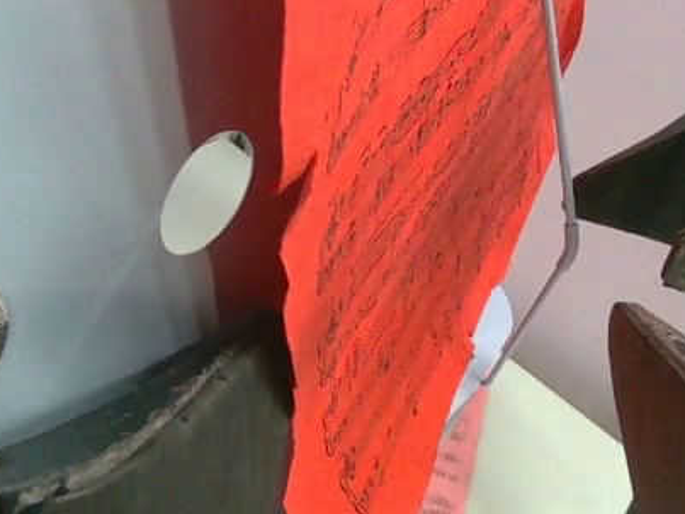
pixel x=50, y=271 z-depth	3.4in
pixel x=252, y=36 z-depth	3.9in
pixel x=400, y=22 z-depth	5.1in
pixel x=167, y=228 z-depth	4.1in
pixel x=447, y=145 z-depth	7.7in
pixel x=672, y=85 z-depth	26.4in
